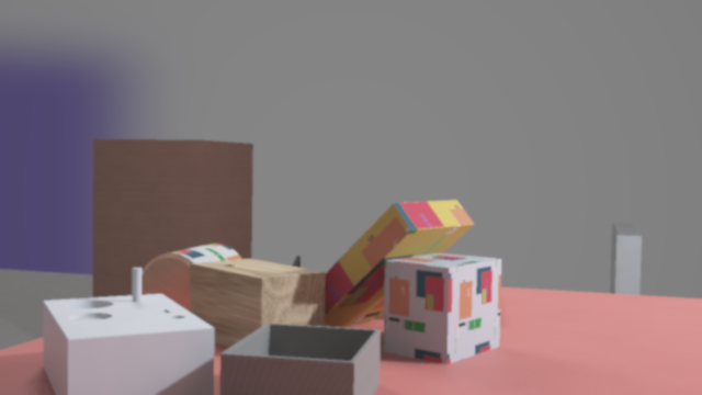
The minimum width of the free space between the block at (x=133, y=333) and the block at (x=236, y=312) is 6.0 cm.
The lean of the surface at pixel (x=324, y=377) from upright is 0 degrees.
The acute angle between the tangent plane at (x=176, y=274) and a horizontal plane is 90 degrees.
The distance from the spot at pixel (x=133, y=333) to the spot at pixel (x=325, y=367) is 13.0 cm.
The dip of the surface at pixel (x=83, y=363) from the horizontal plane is 90 degrees.
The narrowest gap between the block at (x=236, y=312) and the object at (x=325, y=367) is 5.8 cm.
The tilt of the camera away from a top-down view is 88 degrees.
